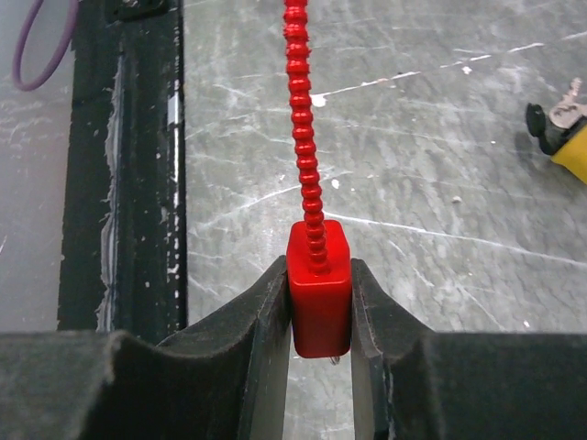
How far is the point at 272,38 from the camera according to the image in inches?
14.98

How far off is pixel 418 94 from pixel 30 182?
1.251 ft

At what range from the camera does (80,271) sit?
0.37 m

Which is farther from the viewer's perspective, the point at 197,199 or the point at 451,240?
the point at 197,199

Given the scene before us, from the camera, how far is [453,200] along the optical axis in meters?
0.29

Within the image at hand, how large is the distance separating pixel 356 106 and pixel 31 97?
353 millimetres

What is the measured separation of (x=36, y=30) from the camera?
1.574ft

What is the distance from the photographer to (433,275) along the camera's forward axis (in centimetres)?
28.0

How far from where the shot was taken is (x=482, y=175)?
286mm

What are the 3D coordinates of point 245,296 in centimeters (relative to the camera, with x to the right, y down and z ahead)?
(-1.2, 2.0, 10.6)

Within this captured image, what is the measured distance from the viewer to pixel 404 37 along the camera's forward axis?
0.34 meters

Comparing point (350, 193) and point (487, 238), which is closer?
point (487, 238)

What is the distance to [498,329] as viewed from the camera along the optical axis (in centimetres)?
25.7

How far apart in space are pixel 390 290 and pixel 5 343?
271 millimetres

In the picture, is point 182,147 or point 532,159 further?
point 182,147

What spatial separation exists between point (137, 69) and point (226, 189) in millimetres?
174

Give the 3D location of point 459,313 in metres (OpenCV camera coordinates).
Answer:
(0.116, 0.065, 0.268)
